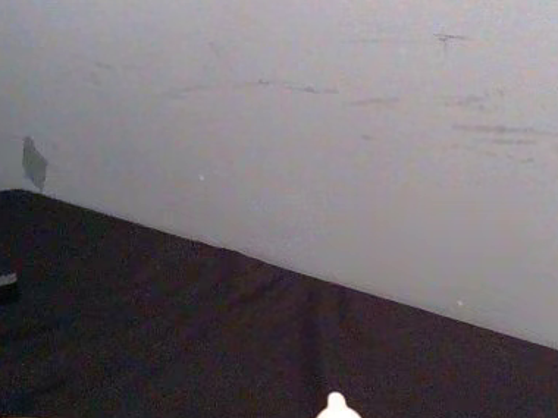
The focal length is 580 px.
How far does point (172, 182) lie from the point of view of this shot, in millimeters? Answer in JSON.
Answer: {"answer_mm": 648}
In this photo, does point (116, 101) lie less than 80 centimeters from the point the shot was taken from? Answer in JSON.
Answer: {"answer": true}
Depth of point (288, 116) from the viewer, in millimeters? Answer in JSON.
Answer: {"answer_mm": 506}
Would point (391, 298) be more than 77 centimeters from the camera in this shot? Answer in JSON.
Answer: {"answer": false}
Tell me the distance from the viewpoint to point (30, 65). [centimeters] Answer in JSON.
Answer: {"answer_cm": 74.1}
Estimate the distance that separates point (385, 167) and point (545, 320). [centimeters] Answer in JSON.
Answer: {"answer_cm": 17.0}
